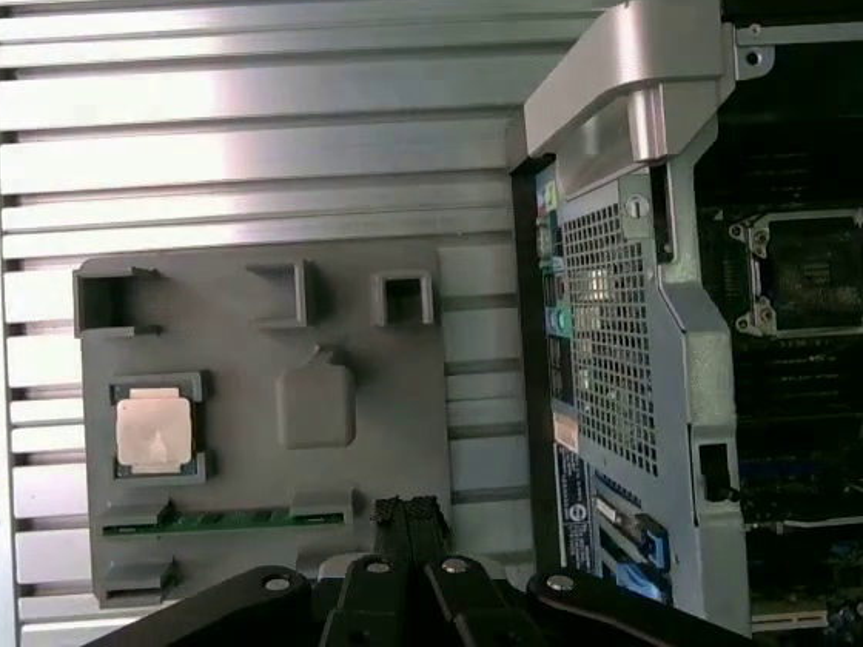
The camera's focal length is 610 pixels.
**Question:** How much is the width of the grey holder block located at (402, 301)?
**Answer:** 1.3 inches

